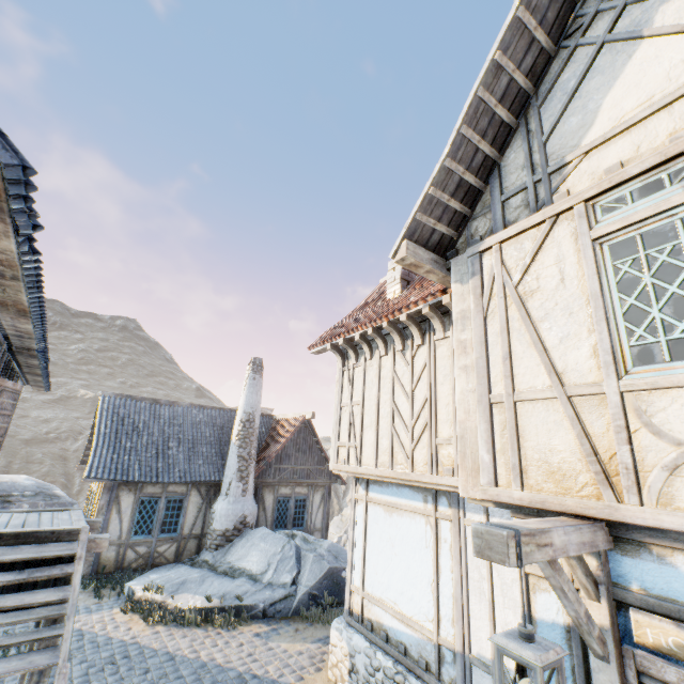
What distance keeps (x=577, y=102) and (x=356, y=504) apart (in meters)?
7.96

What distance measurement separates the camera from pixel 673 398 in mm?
2531

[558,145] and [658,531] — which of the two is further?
[558,145]

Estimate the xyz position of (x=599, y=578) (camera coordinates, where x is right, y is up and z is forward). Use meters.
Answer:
(2.03, -1.87, 2.70)

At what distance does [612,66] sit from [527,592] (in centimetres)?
546

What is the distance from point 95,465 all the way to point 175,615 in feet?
18.1

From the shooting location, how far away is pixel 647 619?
243 centimetres

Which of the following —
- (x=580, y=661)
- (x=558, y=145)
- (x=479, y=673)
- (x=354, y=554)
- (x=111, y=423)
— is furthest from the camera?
(x=111, y=423)

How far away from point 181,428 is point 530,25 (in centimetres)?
1564

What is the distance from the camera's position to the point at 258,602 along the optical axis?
9.39 m

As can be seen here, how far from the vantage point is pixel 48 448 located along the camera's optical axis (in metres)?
40.7

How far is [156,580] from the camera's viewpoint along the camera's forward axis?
34.0 ft

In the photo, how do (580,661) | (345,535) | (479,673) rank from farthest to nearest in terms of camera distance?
(345,535) > (479,673) > (580,661)

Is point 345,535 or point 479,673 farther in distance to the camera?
point 345,535

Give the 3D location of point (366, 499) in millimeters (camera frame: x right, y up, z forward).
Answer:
(533, -3497, 7586)

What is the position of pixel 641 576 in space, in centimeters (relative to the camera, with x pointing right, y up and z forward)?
(228, -178, 260)

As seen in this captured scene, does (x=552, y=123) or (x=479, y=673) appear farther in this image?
(x=479, y=673)

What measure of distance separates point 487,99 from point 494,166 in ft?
2.62

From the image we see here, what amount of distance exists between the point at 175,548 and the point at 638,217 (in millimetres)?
15443

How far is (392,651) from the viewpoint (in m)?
6.09

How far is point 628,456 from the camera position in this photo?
2.64 metres

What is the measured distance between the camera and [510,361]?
3627 mm

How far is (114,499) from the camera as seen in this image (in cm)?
1164
